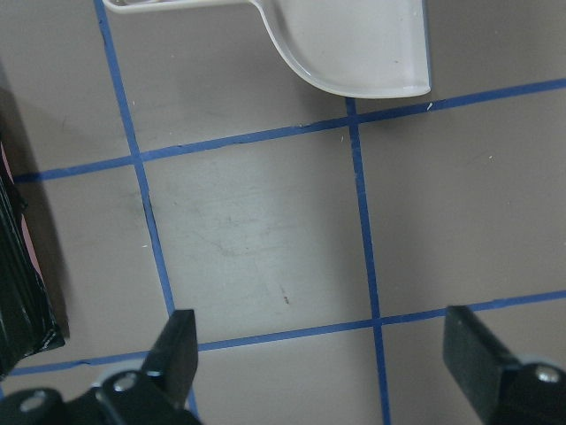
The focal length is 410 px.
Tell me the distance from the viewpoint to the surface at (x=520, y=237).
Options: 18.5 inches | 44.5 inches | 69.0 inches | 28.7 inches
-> 18.5 inches
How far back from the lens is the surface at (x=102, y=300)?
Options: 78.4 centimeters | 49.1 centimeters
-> 49.1 centimeters
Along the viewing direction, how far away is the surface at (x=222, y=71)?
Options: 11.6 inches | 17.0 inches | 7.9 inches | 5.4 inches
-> 17.0 inches
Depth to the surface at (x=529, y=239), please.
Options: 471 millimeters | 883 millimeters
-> 471 millimeters
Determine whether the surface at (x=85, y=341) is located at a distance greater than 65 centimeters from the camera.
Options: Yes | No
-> No
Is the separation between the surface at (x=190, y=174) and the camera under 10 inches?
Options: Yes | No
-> No
